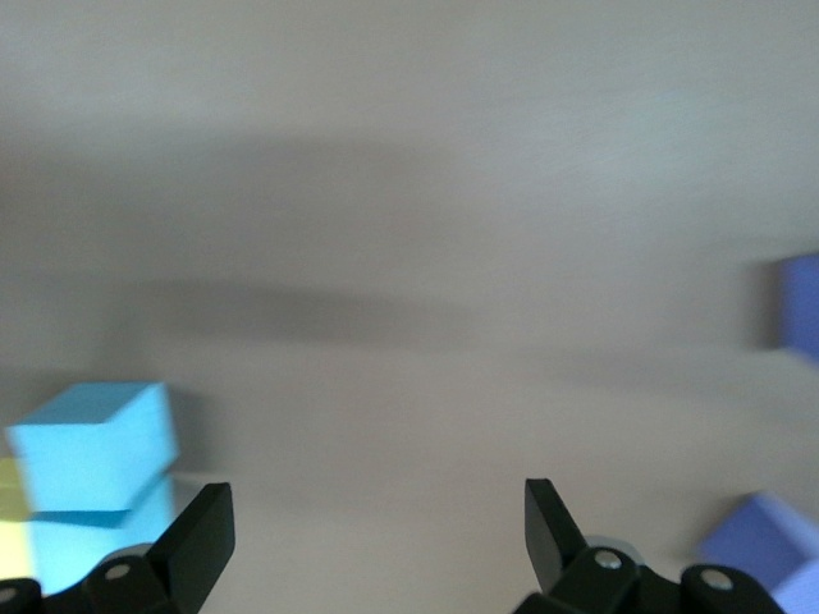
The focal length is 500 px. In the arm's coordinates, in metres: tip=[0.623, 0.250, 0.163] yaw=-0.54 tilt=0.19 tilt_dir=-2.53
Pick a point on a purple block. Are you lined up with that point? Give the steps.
Purple block: pixel (800, 271)
Going straight down, the gripper lands at: (413, 328)
Error right in the image ≈ 0.230 m
Error up in the image ≈ 0.041 m
Image right, in the arm's axes = (cos(yaw), sin(yaw)) = (cos(-0.54), sin(-0.54)) = (0.858, -0.514)
Image up, in the arm's axes = (-sin(yaw), cos(yaw)) = (0.514, 0.858)
Move = error right × image right + error up × image up = 0.230 × (0.858, -0.514) + 0.041 × (0.514, 0.858) = (0.218, -0.083) m
Goal = tip + move = (0.623, 0.250) + (0.218, -0.083) = (0.841, 0.167) m
Distance to move = √(0.218² + (-0.083)²) = 0.233 m
Lined up (within 0.02 m)? 0.233 ≥ 0.02, so no
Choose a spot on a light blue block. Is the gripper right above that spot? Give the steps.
Light blue block: pixel (97, 441)
Going straight down, the gripper lands at: (413, 328)
Error right in the image ≈ -0.184 m
Error up in the image ≈ -0.053 m
Image right, in the arm's axes = (cos(yaw), sin(yaw)) = (cos(-0.54), sin(-0.54)) = (0.858, -0.514)
Image up, in the arm's axes = (-sin(yaw), cos(yaw)) = (0.514, 0.858)
Move = error right × image right + error up × image up = -0.184 × (0.858, -0.514) + (-0.053) × (0.514, 0.858) = (-0.185, 0.049) m
Goal = tip + move = (0.623, 0.250) + (-0.185, 0.049) = (0.438, 0.299) m
Distance to move = √((-0.185)² + 0.049²) = 0.191 m
Lined up (within 0.02 m)? 0.191 ≥ 0.02, so no
